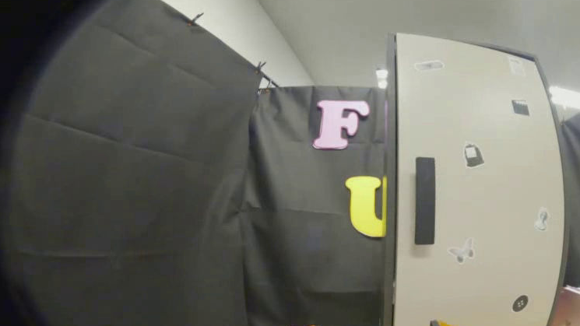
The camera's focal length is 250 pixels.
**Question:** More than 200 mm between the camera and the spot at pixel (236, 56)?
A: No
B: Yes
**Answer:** B: Yes

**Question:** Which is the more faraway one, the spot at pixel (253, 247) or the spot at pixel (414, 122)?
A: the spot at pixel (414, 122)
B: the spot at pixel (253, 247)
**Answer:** B: the spot at pixel (253, 247)

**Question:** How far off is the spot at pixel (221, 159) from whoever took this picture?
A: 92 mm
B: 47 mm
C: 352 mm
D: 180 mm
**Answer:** C: 352 mm

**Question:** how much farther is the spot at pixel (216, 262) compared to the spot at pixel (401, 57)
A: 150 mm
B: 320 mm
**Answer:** A: 150 mm

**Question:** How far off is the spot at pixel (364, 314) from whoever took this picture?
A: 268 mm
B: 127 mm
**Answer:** A: 268 mm

